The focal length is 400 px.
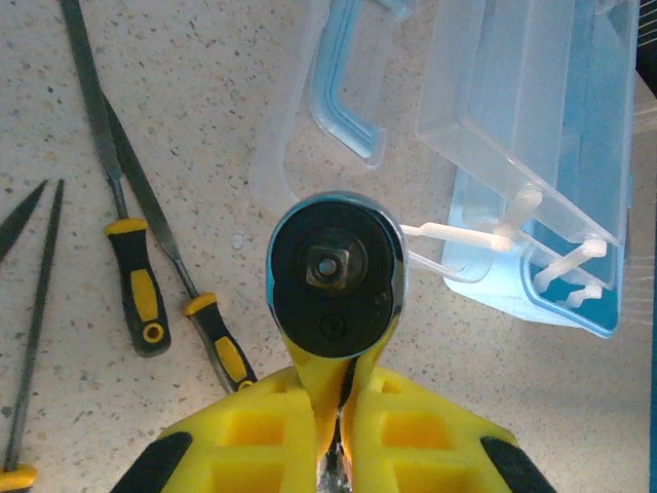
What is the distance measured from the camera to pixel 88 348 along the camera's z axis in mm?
169

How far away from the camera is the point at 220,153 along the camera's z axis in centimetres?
20.8

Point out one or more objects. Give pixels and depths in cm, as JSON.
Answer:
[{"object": "ratchet", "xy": [334, 272], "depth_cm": 7.0}]

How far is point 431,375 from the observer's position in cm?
29.4

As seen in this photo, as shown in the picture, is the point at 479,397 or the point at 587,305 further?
the point at 479,397

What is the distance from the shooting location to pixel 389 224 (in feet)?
0.227

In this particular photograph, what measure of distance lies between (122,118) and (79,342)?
0.101 metres

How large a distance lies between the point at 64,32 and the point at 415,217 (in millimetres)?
226

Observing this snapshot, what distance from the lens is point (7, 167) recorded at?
156 mm

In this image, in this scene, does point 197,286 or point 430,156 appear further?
point 430,156

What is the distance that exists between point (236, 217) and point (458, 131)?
127 mm

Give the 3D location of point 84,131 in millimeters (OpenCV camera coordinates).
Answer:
(-106, -50, 172)

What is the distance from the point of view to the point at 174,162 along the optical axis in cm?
19.4

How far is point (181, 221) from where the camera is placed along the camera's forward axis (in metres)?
0.195

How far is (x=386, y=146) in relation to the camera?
277 millimetres

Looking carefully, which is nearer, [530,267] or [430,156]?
[530,267]

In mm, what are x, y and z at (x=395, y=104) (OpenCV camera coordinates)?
(48, -101, 285)

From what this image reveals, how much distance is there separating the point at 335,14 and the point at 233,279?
18.2 cm
